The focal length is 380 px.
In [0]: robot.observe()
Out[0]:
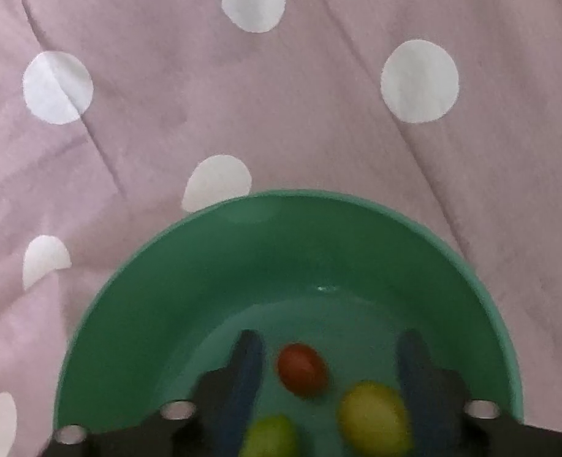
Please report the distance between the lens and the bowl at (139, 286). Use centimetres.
19.7

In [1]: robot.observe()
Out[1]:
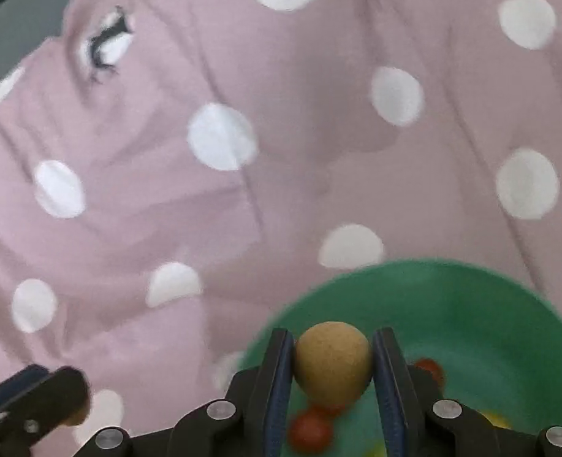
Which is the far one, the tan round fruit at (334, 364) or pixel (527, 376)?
pixel (527, 376)

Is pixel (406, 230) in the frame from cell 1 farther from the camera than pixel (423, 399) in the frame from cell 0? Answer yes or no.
yes

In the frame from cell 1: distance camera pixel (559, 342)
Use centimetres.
16.7

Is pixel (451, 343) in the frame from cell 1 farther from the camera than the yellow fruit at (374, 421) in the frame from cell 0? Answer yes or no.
yes

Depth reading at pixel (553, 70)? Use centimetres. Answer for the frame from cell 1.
28.9

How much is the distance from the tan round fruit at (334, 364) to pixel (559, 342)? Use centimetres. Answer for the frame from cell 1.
15.8

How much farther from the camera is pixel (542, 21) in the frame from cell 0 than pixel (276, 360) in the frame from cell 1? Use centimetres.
10.7

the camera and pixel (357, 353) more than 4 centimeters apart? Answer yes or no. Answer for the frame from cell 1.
yes

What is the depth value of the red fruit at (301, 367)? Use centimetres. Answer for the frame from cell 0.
18.8

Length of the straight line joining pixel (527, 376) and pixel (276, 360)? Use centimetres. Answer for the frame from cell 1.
20.0

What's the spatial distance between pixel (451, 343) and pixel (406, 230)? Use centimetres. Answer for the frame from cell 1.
15.5

